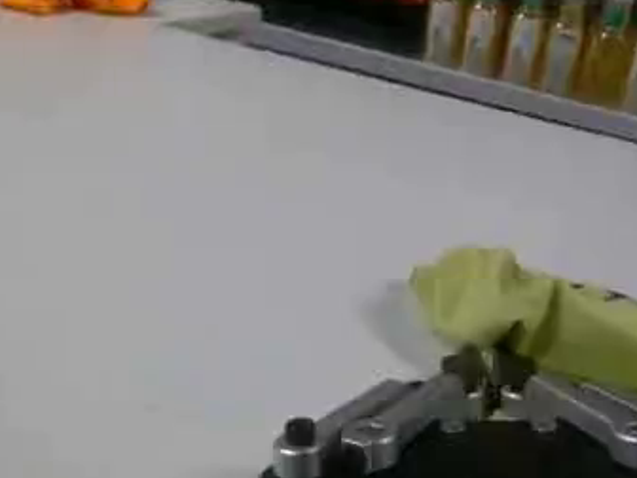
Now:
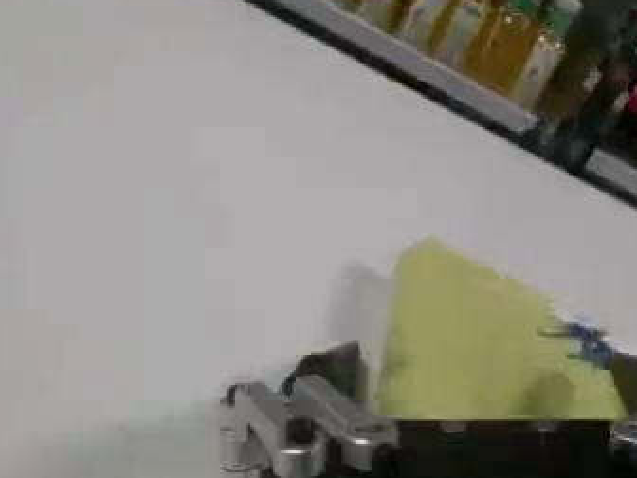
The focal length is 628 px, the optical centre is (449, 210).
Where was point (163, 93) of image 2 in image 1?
[288, 152]
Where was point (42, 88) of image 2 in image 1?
[199, 162]
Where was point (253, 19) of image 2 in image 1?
[358, 87]
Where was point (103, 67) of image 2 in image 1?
[241, 142]
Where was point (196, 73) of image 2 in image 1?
[313, 133]
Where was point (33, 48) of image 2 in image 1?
[190, 138]
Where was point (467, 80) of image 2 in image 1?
[575, 103]
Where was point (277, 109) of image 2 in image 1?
[383, 148]
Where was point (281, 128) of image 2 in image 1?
[387, 161]
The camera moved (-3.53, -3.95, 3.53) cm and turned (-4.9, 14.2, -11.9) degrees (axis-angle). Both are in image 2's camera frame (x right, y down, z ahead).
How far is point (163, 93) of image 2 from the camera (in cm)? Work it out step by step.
Match in image 1: (288, 152)
Lens distortion: small
Without the rotation = (288, 152) rotated by (4.9, -14.2, 11.9) degrees = (128, 35)
Disparity in y = 35 - 93 = -58 px
Pixels from centre = 35 - 210 = -175 px
Depth = (focal length × move down - pixels from centre × move ahead) / disparity = (628 × (-3.95) - (-175) × 3.53) / (-58) = (-2480.6 - (-617.75)) / (-58) = -1862.85 / (-58) = 32.1 cm
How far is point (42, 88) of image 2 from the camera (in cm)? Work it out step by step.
Match in image 1: (199, 162)
Lens distortion: small
Without the rotation = (199, 162) rotated by (4.9, -14.2, 11.9) degrees = (15, 20)
Disparity in y = 20 - 88 = -68 px
Pixels from centre = 20 - 210 = -190 px
Depth = (focal length × move down - pixels from centre × move ahead) / disparity = (628 × (-3.95) - (-190) × 3.53) / (-68) = (-2480.6 - (-670.7)) / (-68) = -1809.9 / (-68) = 26.6 cm
